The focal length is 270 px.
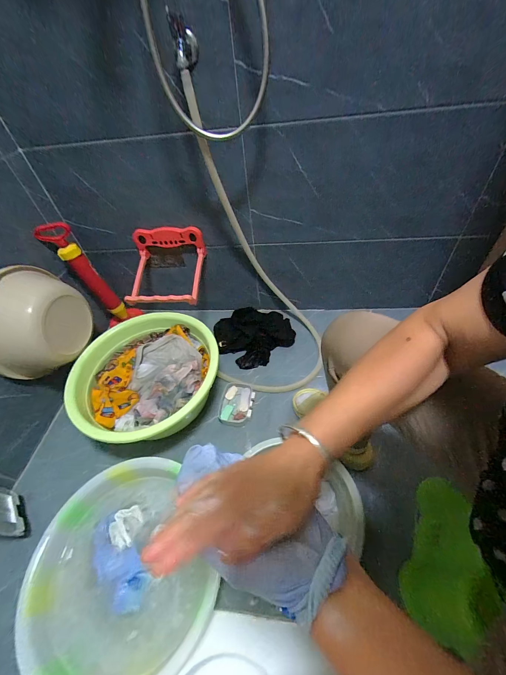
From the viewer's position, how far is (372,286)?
0.962 meters

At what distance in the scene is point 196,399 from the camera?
2.201 ft

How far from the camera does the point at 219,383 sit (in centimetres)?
85.5

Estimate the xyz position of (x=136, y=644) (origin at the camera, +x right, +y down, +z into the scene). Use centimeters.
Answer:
(-19.7, 51.7, 45.6)

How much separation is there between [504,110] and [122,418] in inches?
43.51

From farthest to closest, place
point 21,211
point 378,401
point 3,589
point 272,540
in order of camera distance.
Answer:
point 21,211 > point 3,589 > point 378,401 > point 272,540

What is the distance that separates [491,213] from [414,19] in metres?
0.579

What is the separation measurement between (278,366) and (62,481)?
675mm

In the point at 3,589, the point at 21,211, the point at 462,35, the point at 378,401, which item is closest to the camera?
the point at 378,401

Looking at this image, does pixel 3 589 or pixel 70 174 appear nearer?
pixel 3 589

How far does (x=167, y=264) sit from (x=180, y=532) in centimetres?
88.1

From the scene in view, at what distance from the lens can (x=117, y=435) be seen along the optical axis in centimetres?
60.6

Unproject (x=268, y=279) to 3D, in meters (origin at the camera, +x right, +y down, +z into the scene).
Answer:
(0.055, -0.211, 0.987)

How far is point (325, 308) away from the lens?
104.5 cm

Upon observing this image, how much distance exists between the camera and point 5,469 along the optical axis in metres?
0.695

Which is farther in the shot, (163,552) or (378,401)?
(378,401)

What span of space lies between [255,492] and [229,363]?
2.293 ft

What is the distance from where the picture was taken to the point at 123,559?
0.541 metres

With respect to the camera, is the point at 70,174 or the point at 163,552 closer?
the point at 163,552

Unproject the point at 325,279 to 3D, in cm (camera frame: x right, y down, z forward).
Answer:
(25.8, -20.8, 96.6)

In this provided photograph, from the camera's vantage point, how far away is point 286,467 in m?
0.240

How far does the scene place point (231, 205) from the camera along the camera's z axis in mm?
759

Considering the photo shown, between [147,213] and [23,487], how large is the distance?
84.3 centimetres
